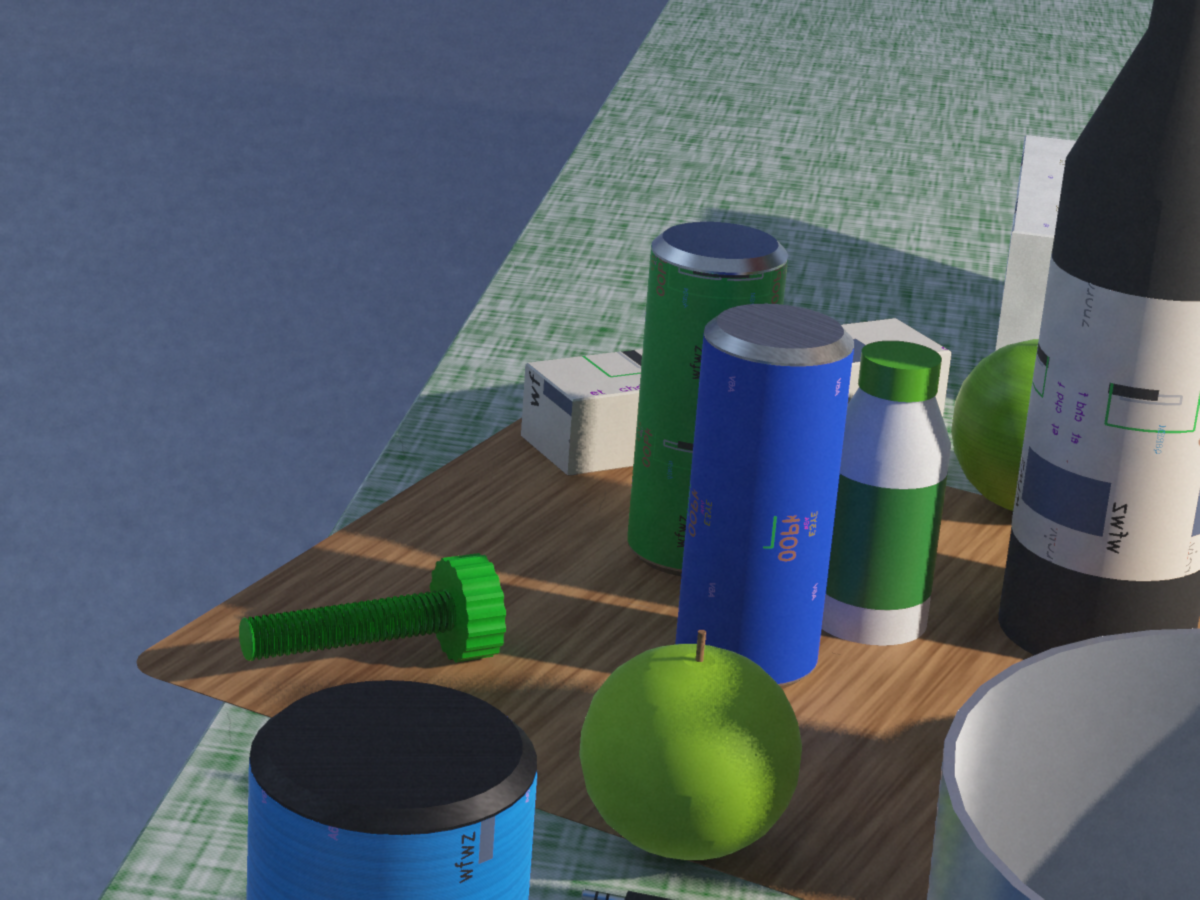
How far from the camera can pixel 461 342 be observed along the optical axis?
1225mm

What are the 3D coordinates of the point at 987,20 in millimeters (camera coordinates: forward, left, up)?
(1954, -301, 334)

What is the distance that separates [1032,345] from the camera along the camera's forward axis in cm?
106.3

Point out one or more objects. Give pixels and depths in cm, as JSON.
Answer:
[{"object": "bottle", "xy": [888, 498], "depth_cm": 93.2}]

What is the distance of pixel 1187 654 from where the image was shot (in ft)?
2.382

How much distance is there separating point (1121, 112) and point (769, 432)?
0.557 feet

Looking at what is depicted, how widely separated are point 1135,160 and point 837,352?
0.412ft

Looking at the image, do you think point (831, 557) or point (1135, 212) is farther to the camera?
point (831, 557)

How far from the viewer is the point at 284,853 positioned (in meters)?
0.627

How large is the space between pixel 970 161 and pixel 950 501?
1.781 ft

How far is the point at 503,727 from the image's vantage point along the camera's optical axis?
0.657 meters

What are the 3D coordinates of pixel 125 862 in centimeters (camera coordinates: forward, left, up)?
(78.4, 14.8, -12.9)

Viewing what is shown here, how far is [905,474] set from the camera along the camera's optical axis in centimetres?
92.9

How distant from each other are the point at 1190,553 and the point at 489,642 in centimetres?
26.3

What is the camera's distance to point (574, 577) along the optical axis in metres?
0.992

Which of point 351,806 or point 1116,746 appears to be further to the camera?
point 1116,746

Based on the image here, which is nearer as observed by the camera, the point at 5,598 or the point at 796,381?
the point at 796,381

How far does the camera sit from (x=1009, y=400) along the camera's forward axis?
3.421 ft
